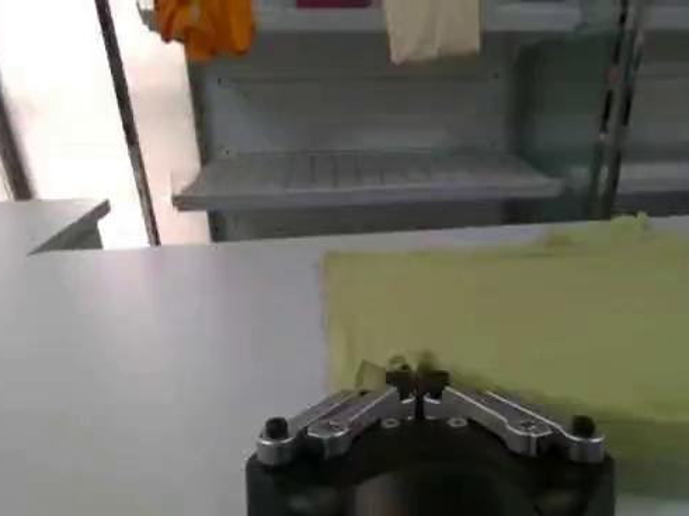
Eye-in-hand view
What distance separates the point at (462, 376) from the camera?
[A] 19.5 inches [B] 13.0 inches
[B]
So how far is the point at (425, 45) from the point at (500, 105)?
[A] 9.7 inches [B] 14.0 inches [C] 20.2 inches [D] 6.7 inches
[C]
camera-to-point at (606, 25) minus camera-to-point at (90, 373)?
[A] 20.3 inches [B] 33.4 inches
[A]
